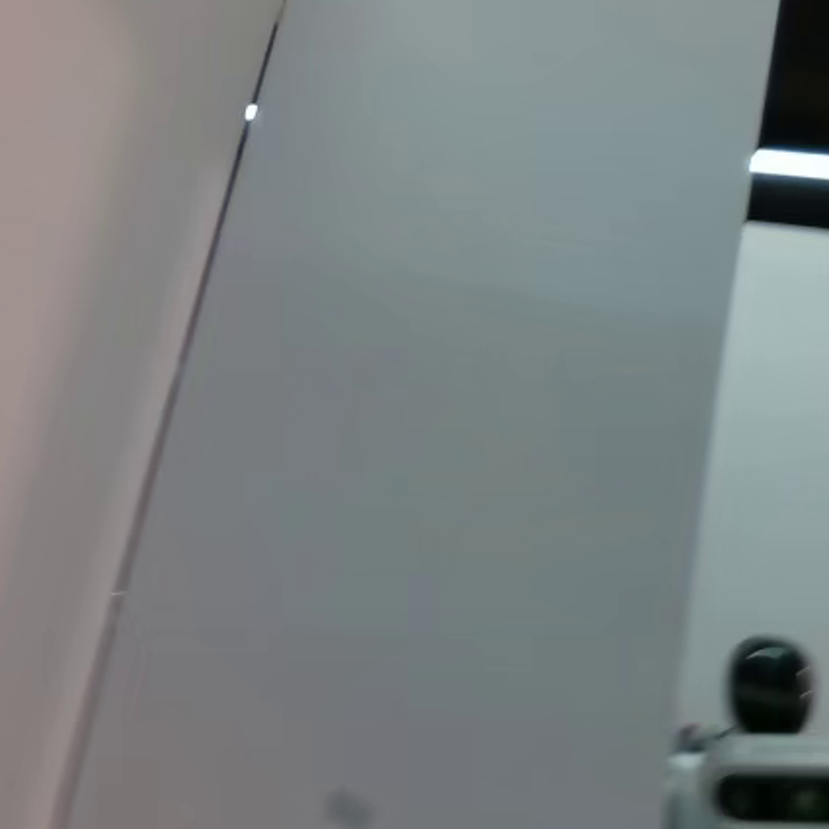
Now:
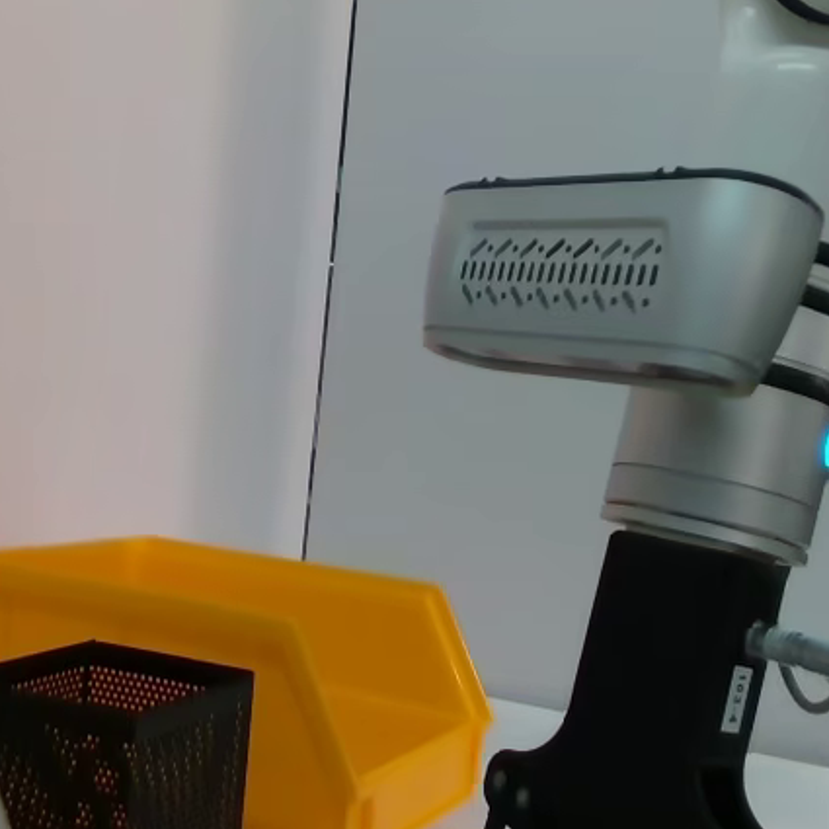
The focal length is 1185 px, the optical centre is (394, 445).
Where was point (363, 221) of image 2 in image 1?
[136, 637]
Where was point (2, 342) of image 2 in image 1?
out of view
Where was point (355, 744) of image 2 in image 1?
out of view
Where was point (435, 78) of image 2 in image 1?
[238, 506]
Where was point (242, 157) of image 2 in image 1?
[19, 561]
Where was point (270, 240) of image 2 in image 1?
[28, 651]
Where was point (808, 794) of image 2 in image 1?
out of view
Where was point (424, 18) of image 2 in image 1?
[236, 445]
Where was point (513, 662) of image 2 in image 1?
out of view
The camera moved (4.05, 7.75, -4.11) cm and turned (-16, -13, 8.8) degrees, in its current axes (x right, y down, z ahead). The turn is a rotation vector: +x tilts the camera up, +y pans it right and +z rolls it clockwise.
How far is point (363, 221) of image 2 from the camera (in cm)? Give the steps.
Match in image 1: (136, 637)
Lens distortion: small
Without the rotation = (136, 637) rotated by (16, 13, -8.8) degrees = (417, 319)
Disparity in y = 319 - 221 = 98 px
Pixels from centre = 319 - 445 = -126 px
Depth = (focal length * move down - pixels from centre * move ahead) / disparity = (1185 * 7.75 - (-126) * (-4.11)) / 98 = (9183.75 - 517.86) / 98 = 8665.89 / 98 = 88.4 cm
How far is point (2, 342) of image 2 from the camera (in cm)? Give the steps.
Match in image 1: out of view, so can't triangulate
Depth by eye: about 63.6 cm
